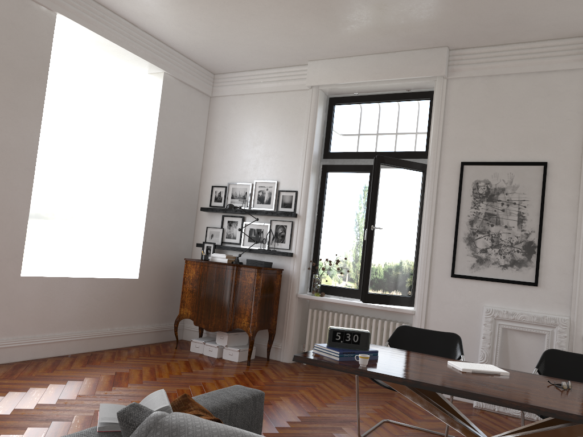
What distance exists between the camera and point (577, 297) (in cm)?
509

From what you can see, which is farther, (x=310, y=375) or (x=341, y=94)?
(x=341, y=94)

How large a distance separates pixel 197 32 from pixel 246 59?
89 centimetres

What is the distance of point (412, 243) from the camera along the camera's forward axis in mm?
6125

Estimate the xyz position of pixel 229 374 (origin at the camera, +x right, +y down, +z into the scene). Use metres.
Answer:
(-0.69, 1.61, 5.62)

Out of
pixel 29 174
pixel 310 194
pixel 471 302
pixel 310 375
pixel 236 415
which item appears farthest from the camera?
pixel 310 194

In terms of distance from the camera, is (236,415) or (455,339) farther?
(455,339)

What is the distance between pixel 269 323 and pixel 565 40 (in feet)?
15.3

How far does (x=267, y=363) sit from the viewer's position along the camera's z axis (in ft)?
21.0

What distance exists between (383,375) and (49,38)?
480cm

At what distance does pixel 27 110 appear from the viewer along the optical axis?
5.12 metres

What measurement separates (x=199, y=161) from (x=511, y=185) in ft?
14.1

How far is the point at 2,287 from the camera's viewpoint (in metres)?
5.01

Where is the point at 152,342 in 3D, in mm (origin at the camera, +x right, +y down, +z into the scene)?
(-1893, 1548, 6891)

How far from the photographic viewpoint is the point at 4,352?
506 centimetres

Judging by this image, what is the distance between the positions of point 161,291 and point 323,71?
12.1ft

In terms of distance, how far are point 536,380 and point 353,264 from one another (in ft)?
11.5

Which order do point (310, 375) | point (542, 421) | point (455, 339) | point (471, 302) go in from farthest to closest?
point (310, 375) > point (471, 302) > point (455, 339) > point (542, 421)

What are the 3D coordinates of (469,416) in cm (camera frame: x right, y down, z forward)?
(175, 183, 494)

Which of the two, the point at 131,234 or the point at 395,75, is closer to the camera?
the point at 395,75

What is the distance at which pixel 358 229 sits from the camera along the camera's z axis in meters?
6.60

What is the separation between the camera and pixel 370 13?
5308 mm

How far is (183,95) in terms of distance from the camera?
7.12 m
